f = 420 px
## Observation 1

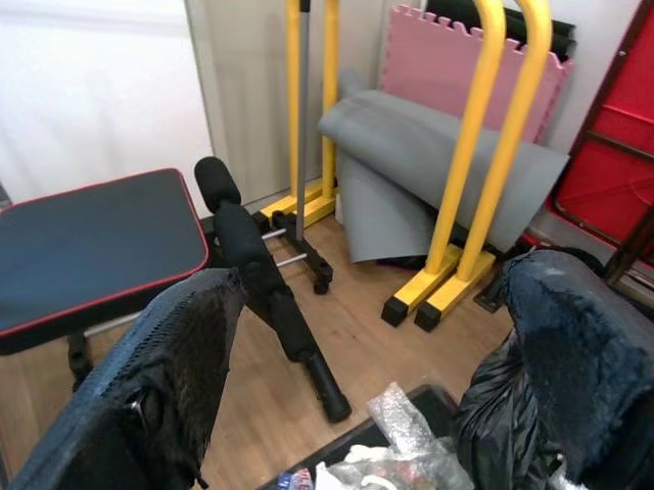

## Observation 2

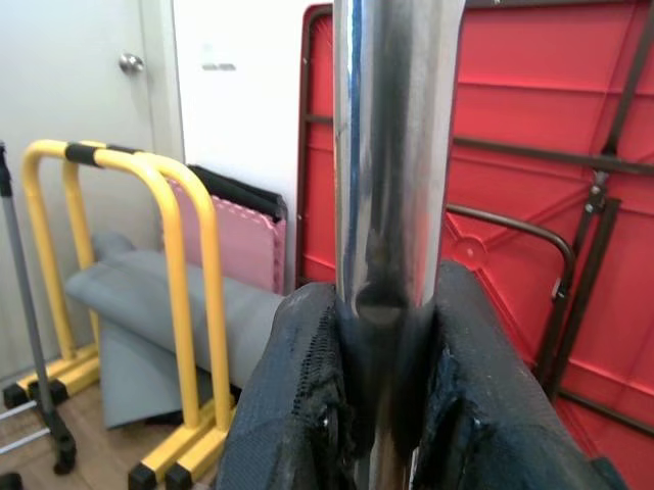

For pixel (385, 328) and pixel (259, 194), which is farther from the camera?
Pixel (259, 194).
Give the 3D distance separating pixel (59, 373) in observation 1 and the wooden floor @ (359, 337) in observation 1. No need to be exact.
0.70 meters.
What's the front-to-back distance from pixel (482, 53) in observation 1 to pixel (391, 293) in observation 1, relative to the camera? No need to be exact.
0.38 meters.
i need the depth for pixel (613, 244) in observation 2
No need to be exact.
0.68 meters.
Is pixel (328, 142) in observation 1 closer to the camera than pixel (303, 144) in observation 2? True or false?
False.
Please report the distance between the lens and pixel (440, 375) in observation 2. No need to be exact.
0.06 meters.
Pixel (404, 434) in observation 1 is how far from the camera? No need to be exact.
0.84 meters.
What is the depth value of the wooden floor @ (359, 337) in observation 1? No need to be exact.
1.05 meters.
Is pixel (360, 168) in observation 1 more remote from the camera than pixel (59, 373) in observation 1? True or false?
True.
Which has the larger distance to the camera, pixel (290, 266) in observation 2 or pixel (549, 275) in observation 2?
Pixel (290, 266) in observation 2.
